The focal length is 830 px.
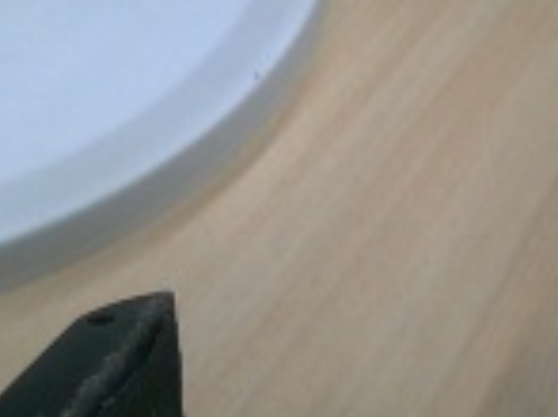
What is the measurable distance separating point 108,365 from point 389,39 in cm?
12.2

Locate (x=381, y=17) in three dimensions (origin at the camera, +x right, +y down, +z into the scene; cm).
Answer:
(2.3, -4.2, 18.6)

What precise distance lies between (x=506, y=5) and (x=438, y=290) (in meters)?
0.079

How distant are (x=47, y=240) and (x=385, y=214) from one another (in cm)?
6.0

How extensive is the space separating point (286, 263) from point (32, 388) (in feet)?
0.255

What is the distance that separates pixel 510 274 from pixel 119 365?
91 mm

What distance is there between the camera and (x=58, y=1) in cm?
16.9

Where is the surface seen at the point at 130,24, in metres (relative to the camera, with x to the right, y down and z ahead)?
(-0.027, -0.035, 0.167)

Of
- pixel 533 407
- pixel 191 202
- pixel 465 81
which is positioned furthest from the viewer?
pixel 465 81

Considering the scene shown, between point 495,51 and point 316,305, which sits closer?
point 316,305

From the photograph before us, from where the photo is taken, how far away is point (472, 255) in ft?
0.501

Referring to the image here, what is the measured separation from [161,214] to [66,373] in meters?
0.077

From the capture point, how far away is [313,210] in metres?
0.156

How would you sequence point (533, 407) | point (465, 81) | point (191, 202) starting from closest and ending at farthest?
point (533, 407)
point (191, 202)
point (465, 81)

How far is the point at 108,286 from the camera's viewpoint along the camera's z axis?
0.478 ft

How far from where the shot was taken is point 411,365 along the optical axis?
13.8 cm

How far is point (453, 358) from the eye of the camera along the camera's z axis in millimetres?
140

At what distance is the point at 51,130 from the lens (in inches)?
5.97

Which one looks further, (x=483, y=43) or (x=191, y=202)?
(x=483, y=43)

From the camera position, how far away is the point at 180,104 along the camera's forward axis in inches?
6.12

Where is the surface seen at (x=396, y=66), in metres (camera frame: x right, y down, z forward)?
(0.026, -0.030, 0.178)

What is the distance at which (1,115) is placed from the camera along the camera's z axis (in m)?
0.153

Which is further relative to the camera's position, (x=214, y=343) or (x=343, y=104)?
(x=343, y=104)
